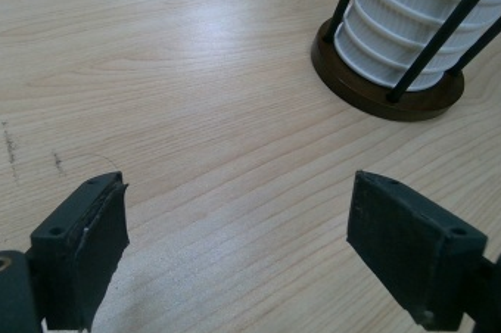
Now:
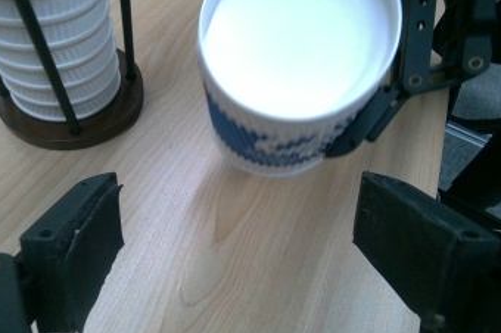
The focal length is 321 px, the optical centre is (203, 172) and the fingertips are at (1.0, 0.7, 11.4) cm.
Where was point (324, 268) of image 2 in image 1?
out of view
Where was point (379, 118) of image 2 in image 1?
out of view
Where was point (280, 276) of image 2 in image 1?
out of view
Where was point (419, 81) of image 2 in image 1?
out of view
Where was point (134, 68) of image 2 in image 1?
[460, 69]
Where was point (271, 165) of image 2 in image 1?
out of view
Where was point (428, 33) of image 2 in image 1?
out of view
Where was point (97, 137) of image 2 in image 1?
[406, 114]
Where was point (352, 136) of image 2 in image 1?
out of view
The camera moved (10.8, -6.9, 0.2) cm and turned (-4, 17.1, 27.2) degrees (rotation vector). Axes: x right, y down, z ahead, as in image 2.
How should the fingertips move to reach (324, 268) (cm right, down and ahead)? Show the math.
Match in image 1: out of view, so can't triangulate
Depth by eye ≈ 19.8 cm
Right of the camera = (x − centre x) × depth ÷ focal length = (324 − 203) × 19.8 ÷ 321 = 7.5 cm
Down from the camera = (y − centre y) × depth ÷ focal length = (268 − 172) × 19.8 ÷ 321 = 5.9 cm
Offset = (right, down, depth) − fingertips = (7.5, 5.9, 19.8) − (1.0, 0.7, 11.4) = (6.5, 5.2, 8.4) cm
Between the fingers? no
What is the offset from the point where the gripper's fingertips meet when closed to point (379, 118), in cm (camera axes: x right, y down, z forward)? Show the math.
Match in image 1: out of view, so can't triangulate
Depth by eye ≈ 14.4 cm
Right of the camera = (x − centre x) × depth ÷ focal length = (379 − 203) × 14.4 ÷ 321 = 7.9 cm
Down from the camera = (y − centre y) × depth ÷ focal length = (118 − 172) × 14.4 ÷ 321 = -2.4 cm
Offset = (right, down, depth) − fingertips = (7.9, -2.4, 14.4) − (1.0, 0.7, 11.4) = (6.9, -3.1, 3.0) cm
Between the fingers? no
